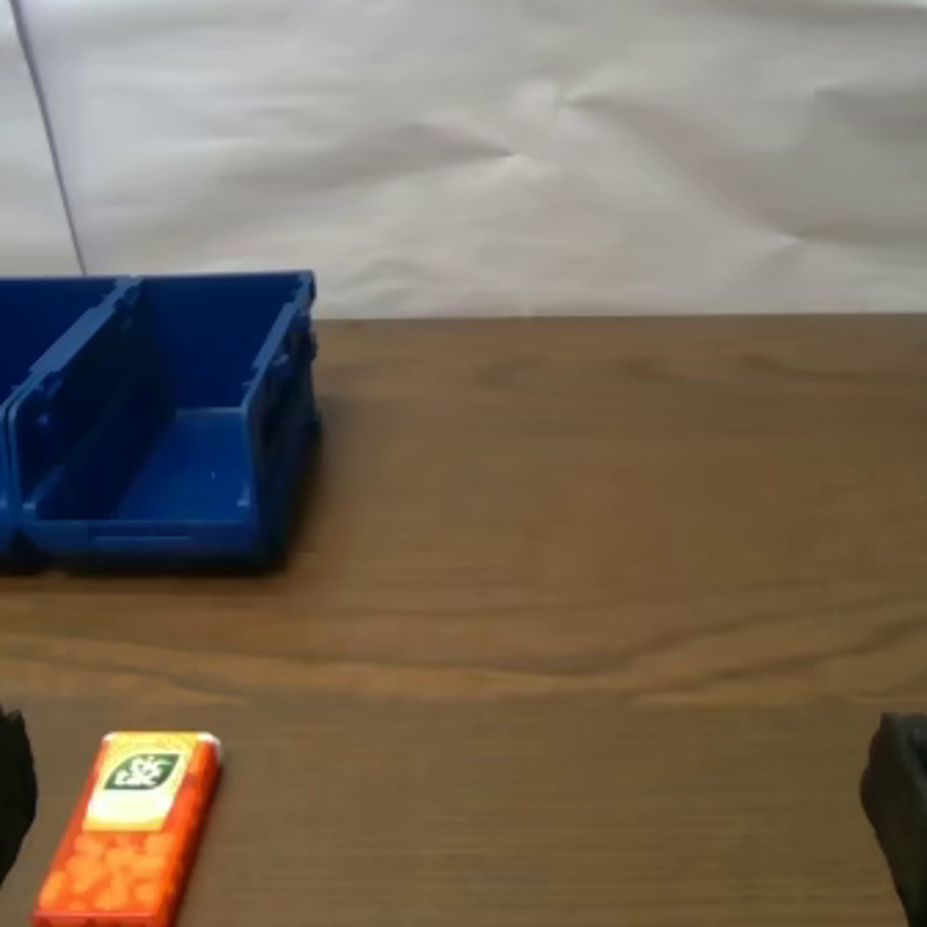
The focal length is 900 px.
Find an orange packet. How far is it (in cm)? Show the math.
Position in the image: (122, 862)
Endpoints: (76, 815), (194, 852)
Size in pixels = sqrt((194 - 76)^2 + (852 - 815)^2) = 124 px
Actual size ≈ 3.8 cm
Depth = focal length * actual size / size in pixels = 900 * 3.8 / 124 = 27.6 cm
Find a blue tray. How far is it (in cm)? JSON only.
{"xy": [67, 416], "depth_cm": 38.8}
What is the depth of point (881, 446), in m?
0.473
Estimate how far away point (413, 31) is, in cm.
51.3
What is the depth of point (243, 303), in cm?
47.9
